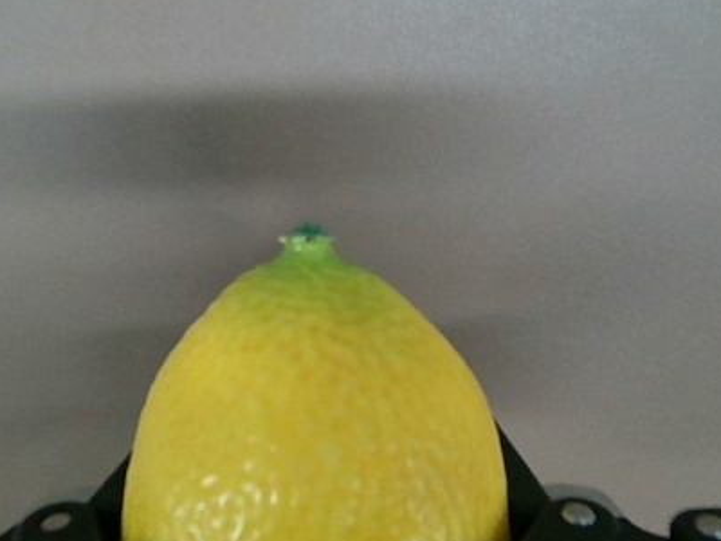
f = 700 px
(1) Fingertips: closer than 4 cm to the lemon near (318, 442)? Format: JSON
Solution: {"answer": false}
